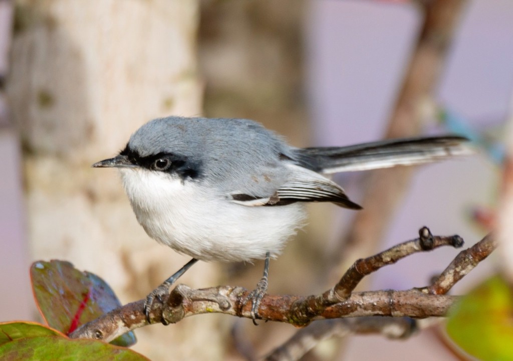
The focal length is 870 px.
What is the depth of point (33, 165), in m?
0.29
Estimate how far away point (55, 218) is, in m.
0.29
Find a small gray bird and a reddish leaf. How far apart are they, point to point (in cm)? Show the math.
Small gray bird: at (241, 186), depth ≈ 25.5 cm
Reddish leaf: at (72, 297), depth ≈ 20.4 cm
Offset in the image plane ≈ 4.6 cm
Depth offset = 25.5 - 20.4 = 5.1 cm
Total distance = √(offset in the image plane² + depth offset²) = √(4.6² + 5.1²) = 6.9 cm
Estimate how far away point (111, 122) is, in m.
0.29
